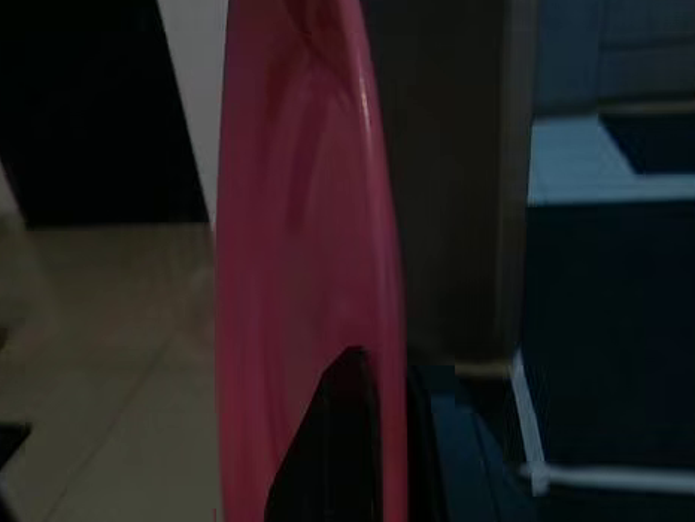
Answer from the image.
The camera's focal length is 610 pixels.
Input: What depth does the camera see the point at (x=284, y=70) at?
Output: Roughly 15.0 cm from the viewpoint.
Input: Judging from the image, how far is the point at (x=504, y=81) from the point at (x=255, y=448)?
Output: About 94.3 cm apart.
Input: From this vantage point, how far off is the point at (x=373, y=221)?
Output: Approximately 7.0 cm.
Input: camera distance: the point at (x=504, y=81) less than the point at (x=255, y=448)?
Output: Nope.
